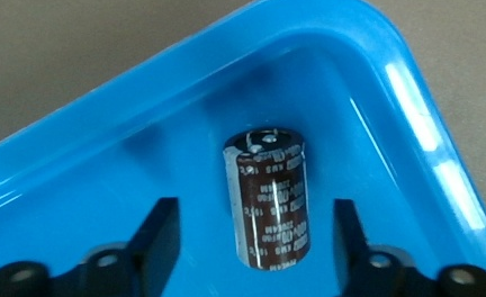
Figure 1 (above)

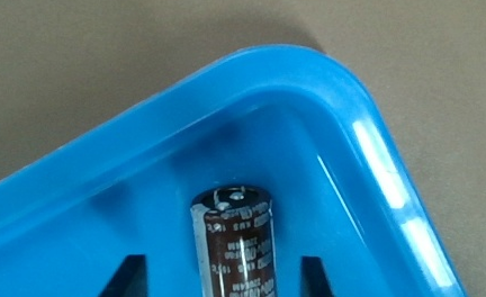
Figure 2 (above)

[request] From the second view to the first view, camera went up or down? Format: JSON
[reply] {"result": "down"}
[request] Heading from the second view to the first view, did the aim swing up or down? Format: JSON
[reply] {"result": "down"}
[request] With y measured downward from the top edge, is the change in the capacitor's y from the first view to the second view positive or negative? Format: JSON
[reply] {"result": "positive"}
